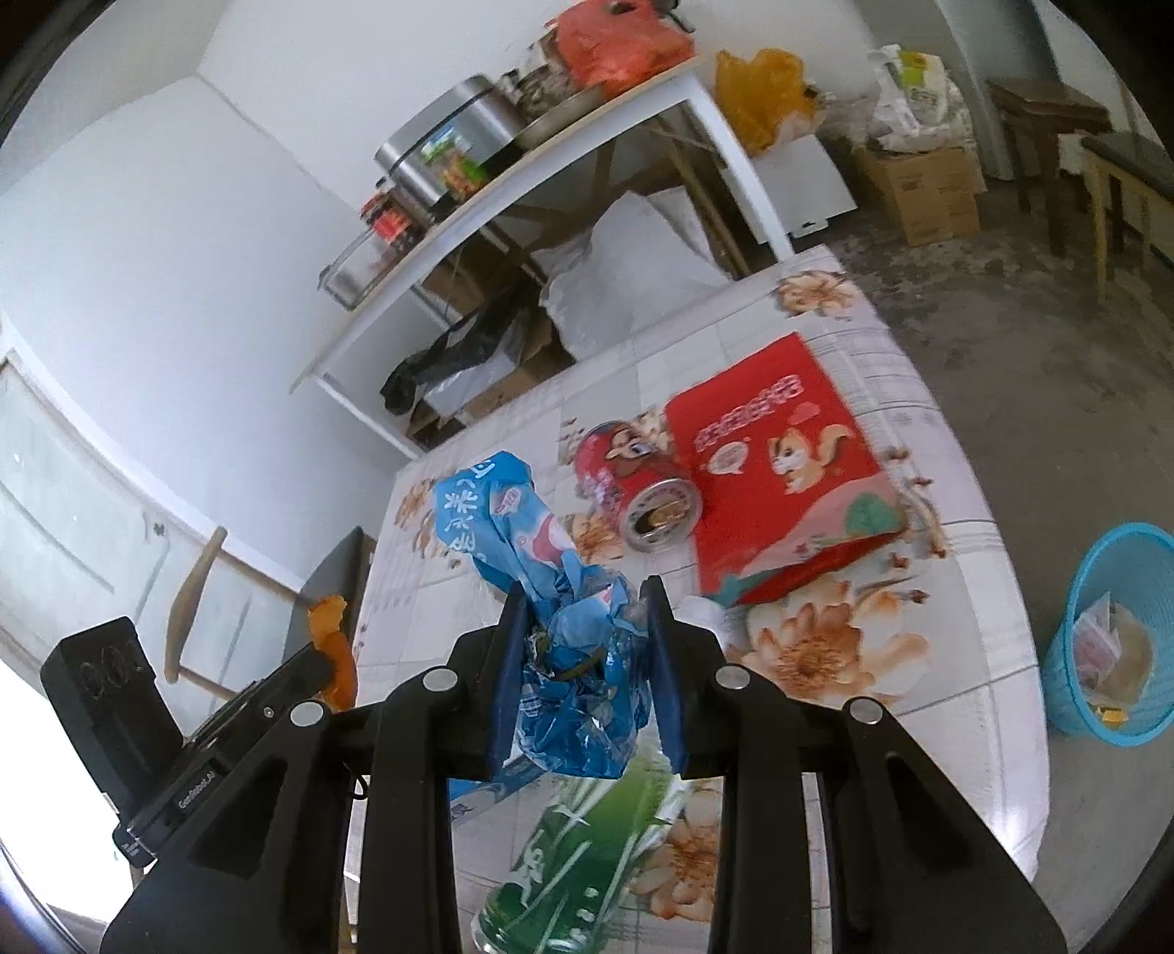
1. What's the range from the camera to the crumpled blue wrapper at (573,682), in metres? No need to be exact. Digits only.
0.10
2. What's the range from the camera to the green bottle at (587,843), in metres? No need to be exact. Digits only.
0.16
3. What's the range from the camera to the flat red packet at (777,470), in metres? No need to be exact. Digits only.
0.28
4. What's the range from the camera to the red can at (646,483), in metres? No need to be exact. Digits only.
0.28
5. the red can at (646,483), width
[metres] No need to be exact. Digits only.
0.06
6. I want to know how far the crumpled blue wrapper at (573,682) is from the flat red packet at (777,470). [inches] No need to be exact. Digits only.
9
